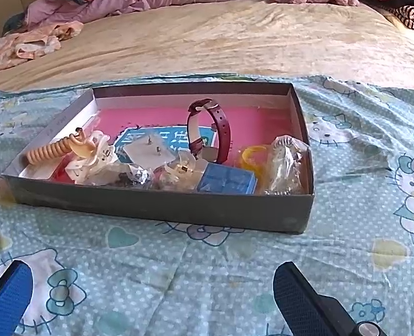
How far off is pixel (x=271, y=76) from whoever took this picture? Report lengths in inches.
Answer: It's about 21 inches away.
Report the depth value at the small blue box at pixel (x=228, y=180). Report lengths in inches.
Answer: The small blue box at pixel (x=228, y=180) sits about 10 inches away.
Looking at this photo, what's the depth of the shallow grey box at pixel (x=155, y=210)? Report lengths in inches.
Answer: Somewhere near 10 inches.
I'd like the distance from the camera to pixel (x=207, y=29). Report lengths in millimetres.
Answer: 848 millimetres from the camera.
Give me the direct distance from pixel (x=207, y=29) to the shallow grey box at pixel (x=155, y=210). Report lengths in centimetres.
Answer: I get 74 centimetres.
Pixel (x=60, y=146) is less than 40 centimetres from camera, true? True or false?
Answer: true
